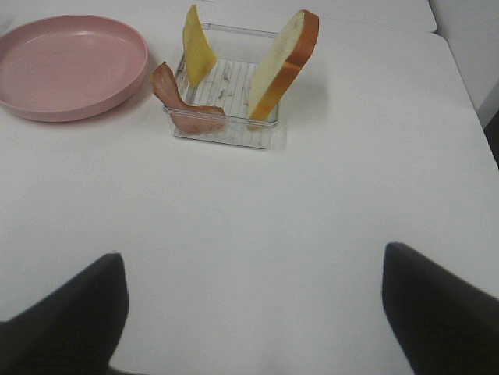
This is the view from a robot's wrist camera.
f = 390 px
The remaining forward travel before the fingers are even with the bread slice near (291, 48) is 33.5 centimeters.
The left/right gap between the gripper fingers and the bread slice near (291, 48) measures 5.2 centimeters to the right.
